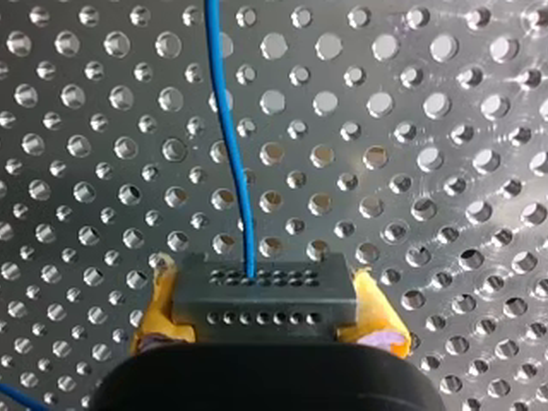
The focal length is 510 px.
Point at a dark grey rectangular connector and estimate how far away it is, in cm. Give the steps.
Location: (286, 305)
Opposite edges: (173, 299), (355, 297)
Size in pixels = sqrt((355 - 173)**2 + (299 - 297)**2) = 182 px
Real size ~ 4.4 cm
Depth = focal length * real size / size in pixels = 510 * 4.4 / 182 = 12.3 cm
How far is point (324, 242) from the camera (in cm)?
21.4
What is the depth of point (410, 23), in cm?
18.1
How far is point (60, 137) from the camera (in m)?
0.214
